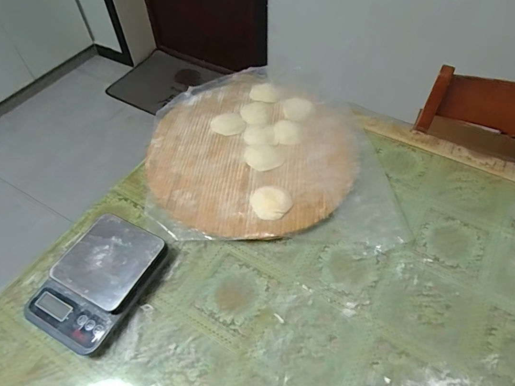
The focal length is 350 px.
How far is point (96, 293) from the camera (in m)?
0.50
